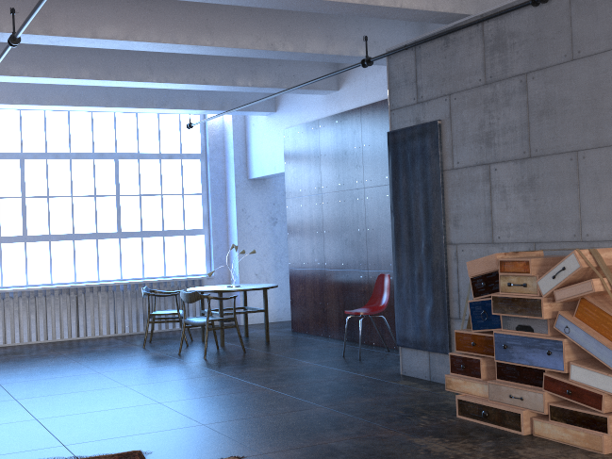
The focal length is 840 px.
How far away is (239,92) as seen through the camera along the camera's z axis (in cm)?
1303

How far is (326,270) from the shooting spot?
11998mm

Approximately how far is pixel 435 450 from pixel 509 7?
3.74m

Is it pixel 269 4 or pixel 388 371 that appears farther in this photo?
pixel 388 371

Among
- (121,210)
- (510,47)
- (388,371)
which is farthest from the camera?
(121,210)

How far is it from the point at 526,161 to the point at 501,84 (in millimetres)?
735

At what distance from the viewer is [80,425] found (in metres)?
6.78

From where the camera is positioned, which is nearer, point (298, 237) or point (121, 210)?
point (298, 237)

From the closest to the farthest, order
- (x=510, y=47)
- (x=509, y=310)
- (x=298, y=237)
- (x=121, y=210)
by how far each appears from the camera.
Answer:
(x=509, y=310), (x=510, y=47), (x=298, y=237), (x=121, y=210)

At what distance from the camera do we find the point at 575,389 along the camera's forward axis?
557cm

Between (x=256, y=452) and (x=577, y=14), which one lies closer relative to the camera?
(x=256, y=452)

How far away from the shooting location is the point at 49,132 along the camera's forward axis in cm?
1329

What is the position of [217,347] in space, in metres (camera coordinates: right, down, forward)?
(-1.19, 1.59, 11.22)

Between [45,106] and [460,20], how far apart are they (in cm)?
647

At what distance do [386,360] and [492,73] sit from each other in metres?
3.77

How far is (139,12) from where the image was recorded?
26.9 feet

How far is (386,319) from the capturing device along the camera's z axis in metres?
10.7

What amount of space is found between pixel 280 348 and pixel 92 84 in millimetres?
4165

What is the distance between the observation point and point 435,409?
22.6 feet

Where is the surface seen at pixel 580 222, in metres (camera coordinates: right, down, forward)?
(2.10, -0.05, 6.47)

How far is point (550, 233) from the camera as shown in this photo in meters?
6.75

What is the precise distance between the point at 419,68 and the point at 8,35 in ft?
12.8

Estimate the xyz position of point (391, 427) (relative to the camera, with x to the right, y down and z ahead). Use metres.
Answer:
(0.64, 1.49, 6.31)
